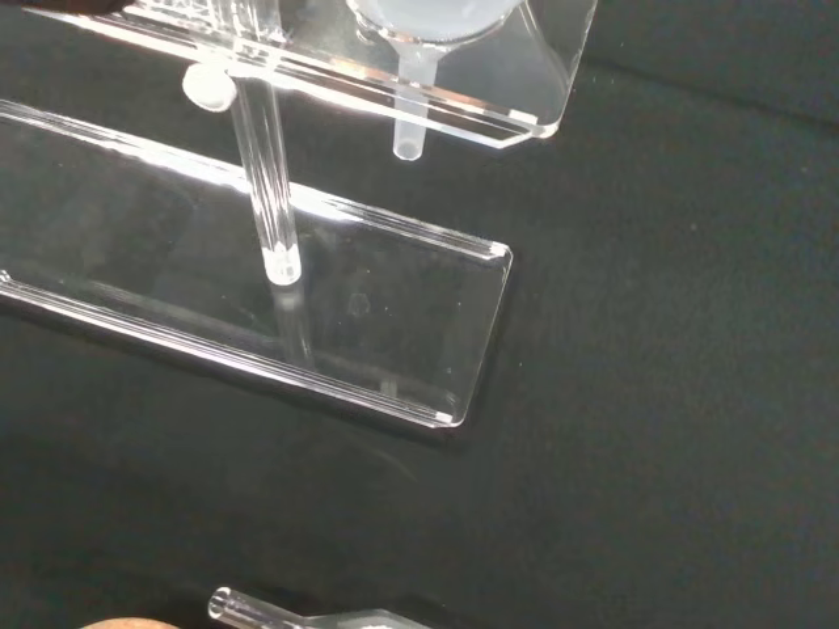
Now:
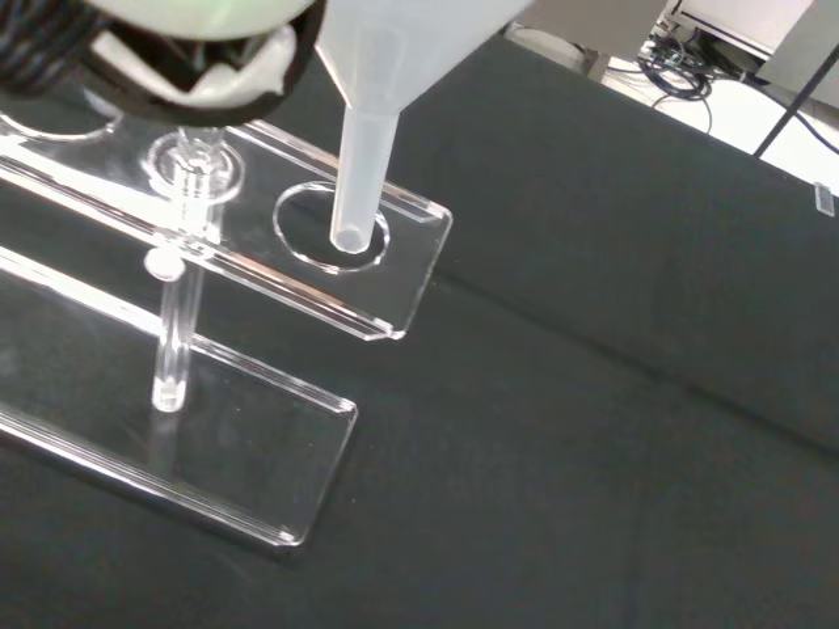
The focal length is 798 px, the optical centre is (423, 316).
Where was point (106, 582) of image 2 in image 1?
[244, 488]
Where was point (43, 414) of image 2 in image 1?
[148, 304]
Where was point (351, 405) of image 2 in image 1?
[504, 249]
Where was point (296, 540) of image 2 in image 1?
[456, 420]
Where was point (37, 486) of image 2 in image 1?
[152, 387]
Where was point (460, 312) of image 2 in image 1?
[630, 114]
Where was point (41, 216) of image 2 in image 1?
[112, 74]
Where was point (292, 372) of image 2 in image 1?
[427, 219]
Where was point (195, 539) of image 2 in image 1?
[338, 429]
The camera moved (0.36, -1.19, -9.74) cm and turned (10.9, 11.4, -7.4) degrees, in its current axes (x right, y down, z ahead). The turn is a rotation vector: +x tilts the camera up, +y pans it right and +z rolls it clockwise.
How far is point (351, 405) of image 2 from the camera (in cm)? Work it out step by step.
Match in image 1: (504, 249)
Lens distortion: small
With the camera's turn undone = (504, 249) rotated by (-10.9, -11.4, 7.4) degrees = (343, 402)
Parallax in x = 343 - 351 = -8 px, too small to triangulate
Depth by eye ≈ 48.6 cm
